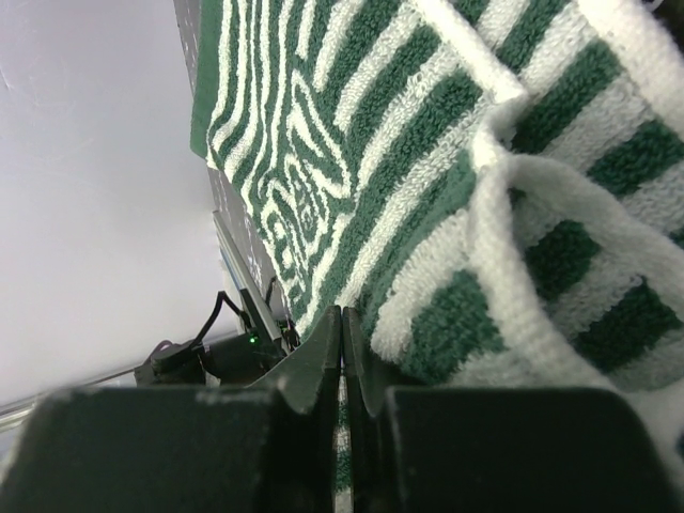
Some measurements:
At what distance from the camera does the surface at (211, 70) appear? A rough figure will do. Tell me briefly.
Roughly 9 inches.
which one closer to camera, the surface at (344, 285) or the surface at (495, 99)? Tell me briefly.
It looks like the surface at (495, 99) is nearer.
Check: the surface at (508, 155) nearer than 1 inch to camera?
no
